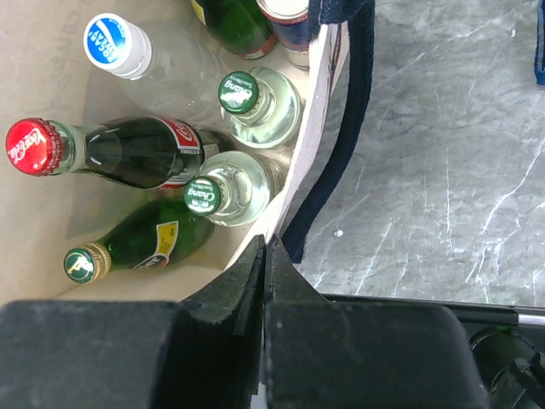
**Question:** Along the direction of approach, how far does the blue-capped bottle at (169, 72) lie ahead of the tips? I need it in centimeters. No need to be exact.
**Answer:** 12 cm

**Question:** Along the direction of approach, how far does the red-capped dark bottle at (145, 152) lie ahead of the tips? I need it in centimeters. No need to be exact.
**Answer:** 9 cm

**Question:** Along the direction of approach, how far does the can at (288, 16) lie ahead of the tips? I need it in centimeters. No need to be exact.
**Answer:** 18 cm

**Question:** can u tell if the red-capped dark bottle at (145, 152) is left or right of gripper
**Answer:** left

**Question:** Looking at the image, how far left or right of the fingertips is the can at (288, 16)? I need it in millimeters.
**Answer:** 11 mm right

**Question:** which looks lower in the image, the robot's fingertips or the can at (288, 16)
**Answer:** the robot's fingertips

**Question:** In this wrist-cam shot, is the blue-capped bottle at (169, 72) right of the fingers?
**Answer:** no

